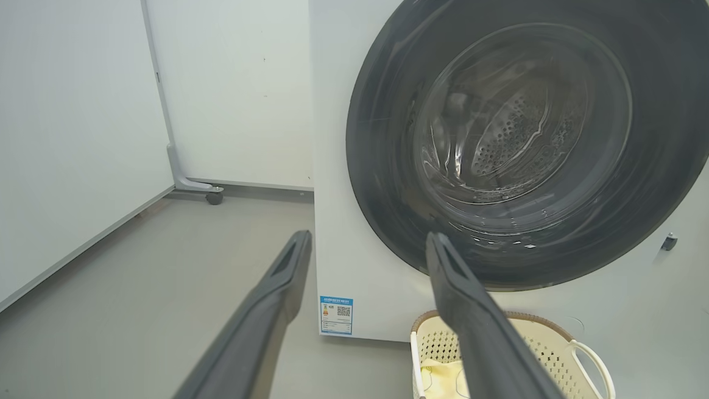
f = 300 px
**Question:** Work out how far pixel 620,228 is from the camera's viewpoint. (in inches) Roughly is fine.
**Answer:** It's 16 in away.

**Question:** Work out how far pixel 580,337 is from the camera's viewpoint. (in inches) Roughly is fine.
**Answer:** It's 22 in away.

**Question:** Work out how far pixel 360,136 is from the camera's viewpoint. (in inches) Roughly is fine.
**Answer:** It's 15 in away.

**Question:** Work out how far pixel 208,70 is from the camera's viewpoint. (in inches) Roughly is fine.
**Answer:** It's 38 in away.

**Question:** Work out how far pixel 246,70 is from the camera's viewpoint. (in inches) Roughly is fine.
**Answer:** It's 38 in away.

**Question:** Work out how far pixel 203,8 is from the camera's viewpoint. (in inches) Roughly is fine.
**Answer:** It's 35 in away.

